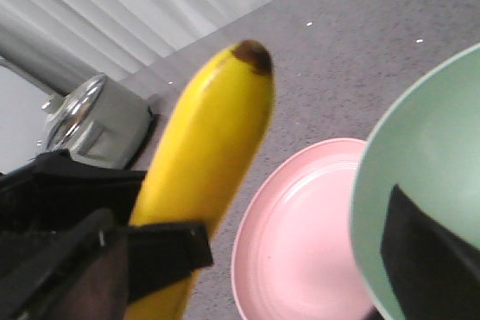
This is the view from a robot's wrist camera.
The arm brings its fingertips to the banana by translating the gripper 1 centimetre to the left, 1 centimetre up and 5 centimetres forward.
